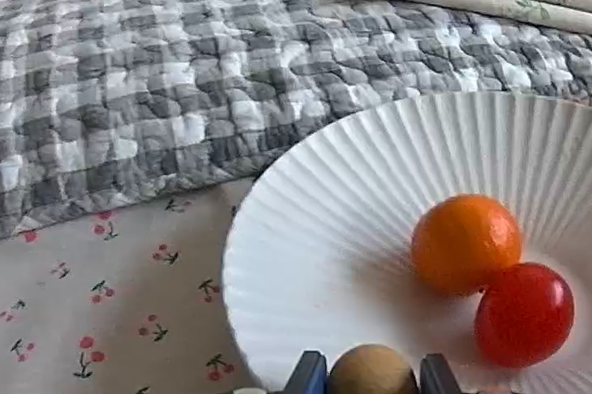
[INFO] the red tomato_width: 3.6cm.
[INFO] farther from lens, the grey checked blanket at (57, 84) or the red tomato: The grey checked blanket.
